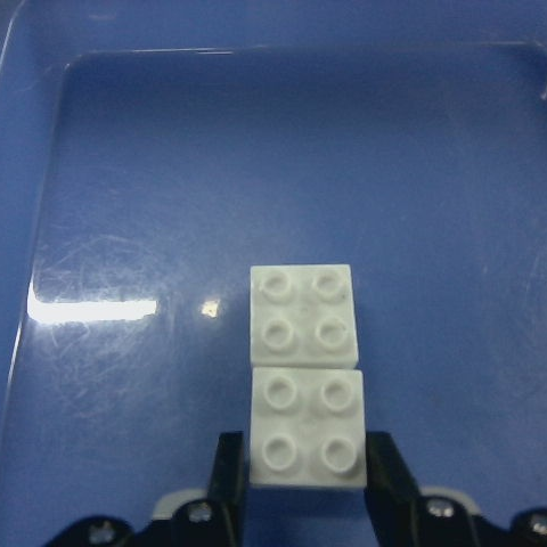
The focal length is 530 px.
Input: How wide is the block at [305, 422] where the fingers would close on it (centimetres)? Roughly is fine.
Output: 3 centimetres
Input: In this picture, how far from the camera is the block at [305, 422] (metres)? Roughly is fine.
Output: 0.15 metres
